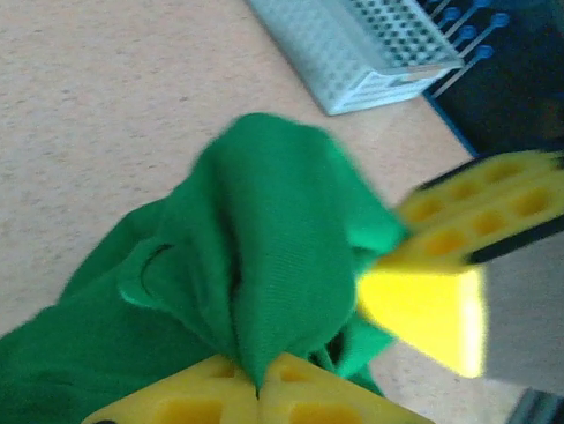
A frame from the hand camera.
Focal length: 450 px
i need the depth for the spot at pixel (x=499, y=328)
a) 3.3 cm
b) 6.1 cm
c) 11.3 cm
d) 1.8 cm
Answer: c
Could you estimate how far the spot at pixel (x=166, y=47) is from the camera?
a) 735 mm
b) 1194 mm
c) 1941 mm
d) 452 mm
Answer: d
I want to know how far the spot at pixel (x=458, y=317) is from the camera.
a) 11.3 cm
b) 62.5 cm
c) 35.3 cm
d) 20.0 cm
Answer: a
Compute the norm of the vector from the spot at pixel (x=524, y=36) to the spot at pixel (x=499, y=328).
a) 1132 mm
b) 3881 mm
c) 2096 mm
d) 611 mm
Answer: d
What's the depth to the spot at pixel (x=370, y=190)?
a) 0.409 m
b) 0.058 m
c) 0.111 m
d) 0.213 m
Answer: c
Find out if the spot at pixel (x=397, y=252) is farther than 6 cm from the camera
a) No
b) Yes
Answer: b
